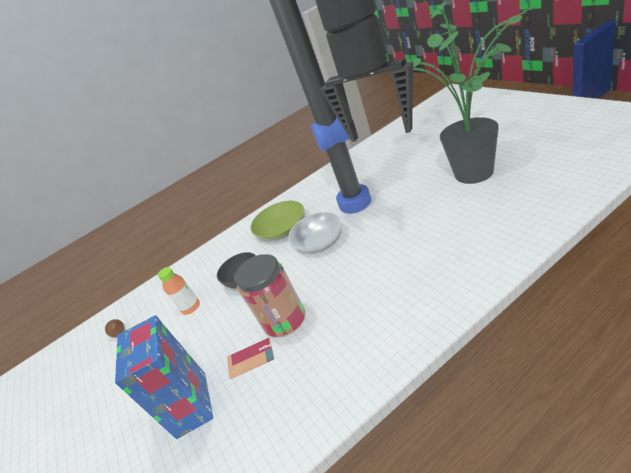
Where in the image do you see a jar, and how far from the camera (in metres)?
(270, 295), 0.704 metres

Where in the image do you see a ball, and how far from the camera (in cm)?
[114, 328], 91.0 cm

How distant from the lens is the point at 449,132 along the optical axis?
0.917 metres

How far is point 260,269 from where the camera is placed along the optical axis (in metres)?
0.717

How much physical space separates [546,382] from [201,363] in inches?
40.09

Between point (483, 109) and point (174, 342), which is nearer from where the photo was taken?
point (174, 342)

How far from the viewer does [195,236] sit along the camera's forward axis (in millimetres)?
2612

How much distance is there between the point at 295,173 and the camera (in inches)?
111.17

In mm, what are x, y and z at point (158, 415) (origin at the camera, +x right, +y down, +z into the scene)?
(-238, 271, 636)

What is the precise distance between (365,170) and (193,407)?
726 mm

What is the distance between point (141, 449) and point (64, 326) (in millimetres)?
1990

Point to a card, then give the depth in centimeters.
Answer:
(250, 358), 75.4 centimeters

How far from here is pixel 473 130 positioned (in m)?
0.890

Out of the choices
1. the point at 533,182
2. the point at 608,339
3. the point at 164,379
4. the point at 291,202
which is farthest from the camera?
the point at 608,339

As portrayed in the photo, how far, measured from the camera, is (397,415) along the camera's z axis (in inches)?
51.65

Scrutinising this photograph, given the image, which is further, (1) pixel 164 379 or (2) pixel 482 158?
(2) pixel 482 158

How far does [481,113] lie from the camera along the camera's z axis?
1.158m

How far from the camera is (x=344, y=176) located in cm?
94.8

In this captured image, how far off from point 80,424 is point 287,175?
221.3 cm

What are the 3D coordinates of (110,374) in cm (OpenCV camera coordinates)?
(-41.4, 27.7, 84.8)

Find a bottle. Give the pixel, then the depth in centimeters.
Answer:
(178, 291), 87.4 centimeters
